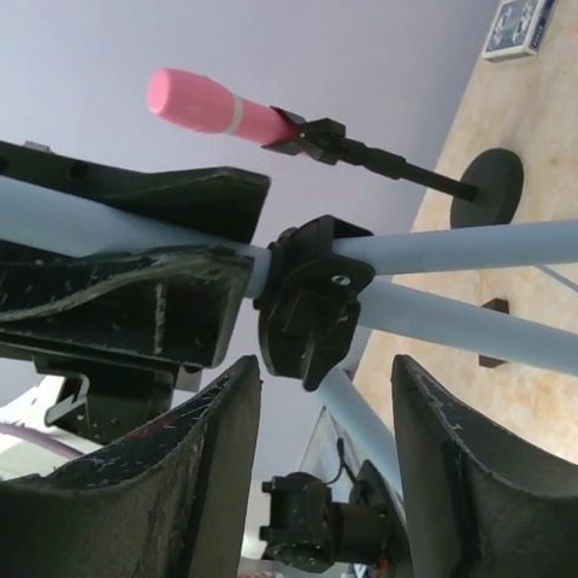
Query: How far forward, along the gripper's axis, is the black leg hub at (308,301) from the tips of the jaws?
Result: 0.022 m
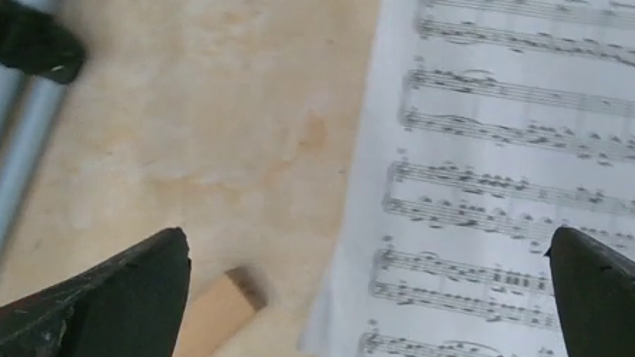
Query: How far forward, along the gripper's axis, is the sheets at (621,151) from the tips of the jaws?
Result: 0.102 m
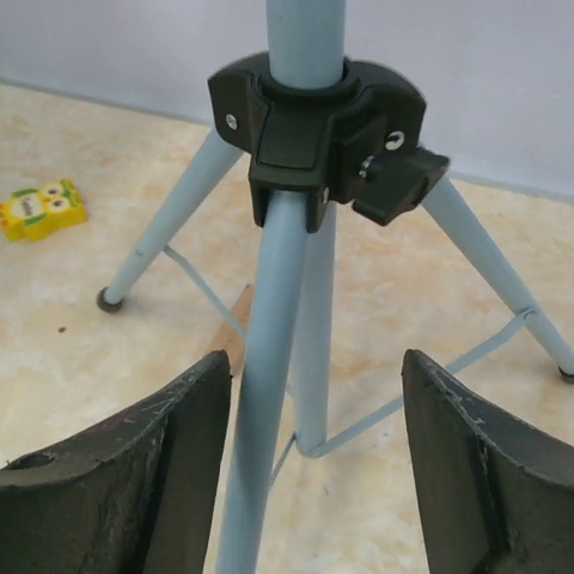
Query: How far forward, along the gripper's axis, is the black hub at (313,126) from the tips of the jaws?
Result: 0.032 m
